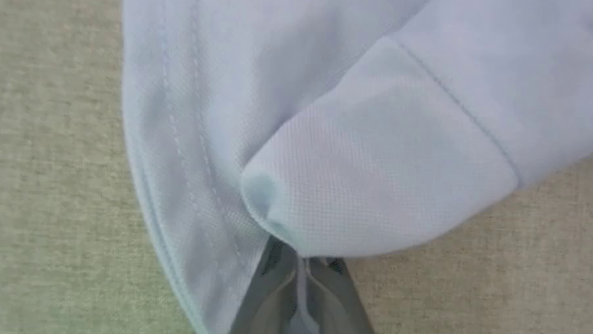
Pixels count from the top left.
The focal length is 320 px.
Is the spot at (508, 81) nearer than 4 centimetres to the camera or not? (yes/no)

No.

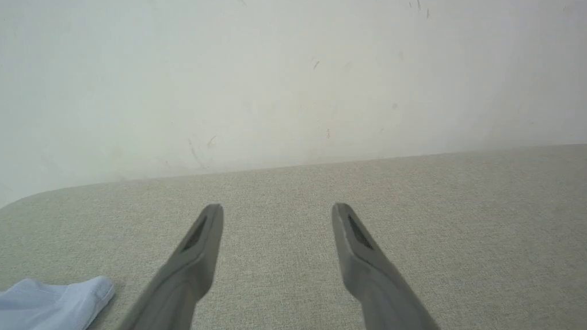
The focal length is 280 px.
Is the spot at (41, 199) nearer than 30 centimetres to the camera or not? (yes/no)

No.

